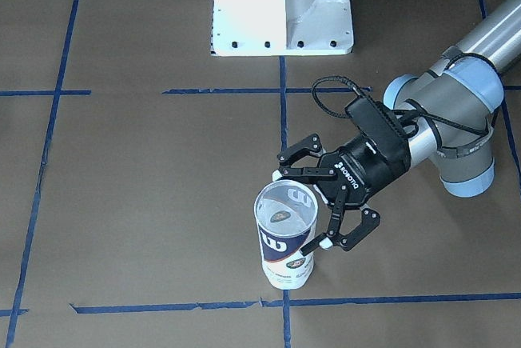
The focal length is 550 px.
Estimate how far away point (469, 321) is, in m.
0.84
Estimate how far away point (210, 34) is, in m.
1.03
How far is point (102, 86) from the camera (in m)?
0.98
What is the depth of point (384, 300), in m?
0.84
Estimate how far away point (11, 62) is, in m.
1.00
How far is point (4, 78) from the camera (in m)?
0.98
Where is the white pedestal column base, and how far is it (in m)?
(268, 0), 0.998 m
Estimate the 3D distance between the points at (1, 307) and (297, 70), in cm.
62.6
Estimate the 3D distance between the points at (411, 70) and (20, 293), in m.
0.76
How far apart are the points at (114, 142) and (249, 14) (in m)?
0.36
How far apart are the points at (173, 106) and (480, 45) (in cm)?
52.3
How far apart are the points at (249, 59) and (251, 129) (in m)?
0.15
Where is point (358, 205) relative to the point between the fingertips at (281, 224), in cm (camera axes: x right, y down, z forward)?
9.5, -2.3, -1.1
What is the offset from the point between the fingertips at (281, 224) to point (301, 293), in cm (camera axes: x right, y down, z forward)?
1.9, 10.1, 15.2
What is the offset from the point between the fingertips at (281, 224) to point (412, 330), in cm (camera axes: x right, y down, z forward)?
18.6, 15.6, 14.1
